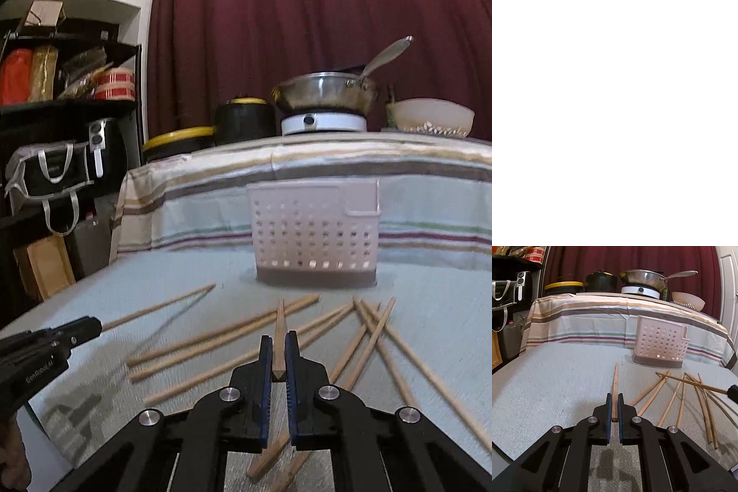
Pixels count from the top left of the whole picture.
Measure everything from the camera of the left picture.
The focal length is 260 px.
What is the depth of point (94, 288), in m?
0.424
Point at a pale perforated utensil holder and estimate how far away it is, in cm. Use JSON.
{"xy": [312, 231], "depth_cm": 34.1}
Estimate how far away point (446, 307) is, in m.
0.275
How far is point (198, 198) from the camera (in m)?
0.637
